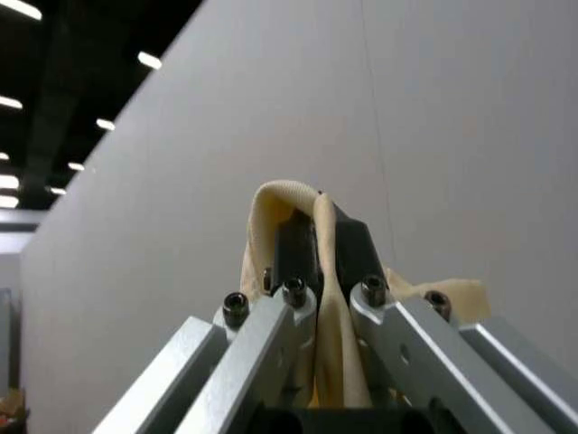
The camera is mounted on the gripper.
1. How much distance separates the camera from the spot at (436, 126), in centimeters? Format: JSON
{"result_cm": 50.1}
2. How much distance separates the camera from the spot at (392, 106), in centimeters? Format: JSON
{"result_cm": 55.9}
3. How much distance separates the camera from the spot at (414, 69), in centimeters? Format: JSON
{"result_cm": 52.6}
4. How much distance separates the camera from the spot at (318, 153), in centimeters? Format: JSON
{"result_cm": 66.9}
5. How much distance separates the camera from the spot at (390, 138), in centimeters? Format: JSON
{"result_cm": 56.0}
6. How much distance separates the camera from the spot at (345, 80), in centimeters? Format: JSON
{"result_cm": 62.6}
